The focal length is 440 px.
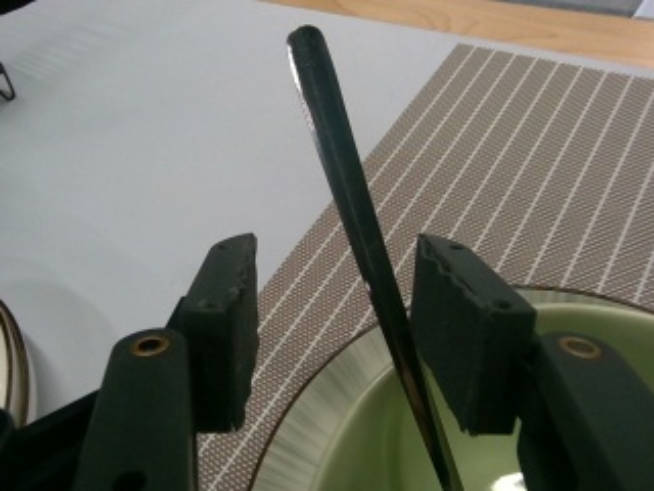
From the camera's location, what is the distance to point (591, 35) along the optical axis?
310 mm

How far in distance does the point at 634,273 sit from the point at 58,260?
28.9 cm

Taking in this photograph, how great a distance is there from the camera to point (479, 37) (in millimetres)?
300

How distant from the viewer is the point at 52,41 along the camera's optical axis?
0.40 metres

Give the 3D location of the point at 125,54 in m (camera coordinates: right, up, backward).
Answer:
(-0.172, 0.164, -0.366)

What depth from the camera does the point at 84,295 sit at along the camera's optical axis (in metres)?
0.23

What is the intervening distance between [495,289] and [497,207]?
15.5 centimetres

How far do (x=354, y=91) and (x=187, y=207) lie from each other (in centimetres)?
13.2

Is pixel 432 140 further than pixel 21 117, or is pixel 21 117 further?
pixel 21 117

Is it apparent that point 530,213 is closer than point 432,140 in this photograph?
Yes

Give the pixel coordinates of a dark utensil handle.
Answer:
(346, 174)

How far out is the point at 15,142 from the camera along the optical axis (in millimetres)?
319

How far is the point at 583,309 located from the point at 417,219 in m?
0.12

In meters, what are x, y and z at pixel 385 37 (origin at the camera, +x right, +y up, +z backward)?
(0.041, 0.148, -0.318)

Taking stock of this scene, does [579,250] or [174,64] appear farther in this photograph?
[174,64]

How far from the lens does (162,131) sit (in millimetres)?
297

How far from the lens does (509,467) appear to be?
5.58 inches

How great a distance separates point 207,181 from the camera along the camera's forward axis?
264 millimetres
